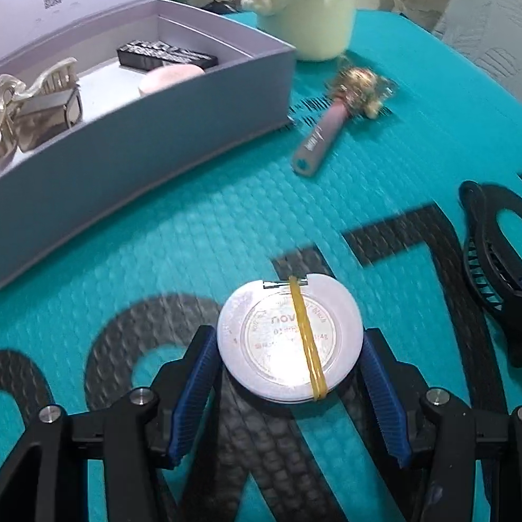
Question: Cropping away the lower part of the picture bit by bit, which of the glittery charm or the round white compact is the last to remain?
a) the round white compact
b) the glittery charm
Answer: b)

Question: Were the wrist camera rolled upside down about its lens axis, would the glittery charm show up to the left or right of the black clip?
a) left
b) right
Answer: b)

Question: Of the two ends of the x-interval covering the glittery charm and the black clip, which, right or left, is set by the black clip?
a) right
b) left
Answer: a)

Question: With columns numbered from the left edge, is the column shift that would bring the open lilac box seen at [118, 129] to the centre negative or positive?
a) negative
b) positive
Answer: b)

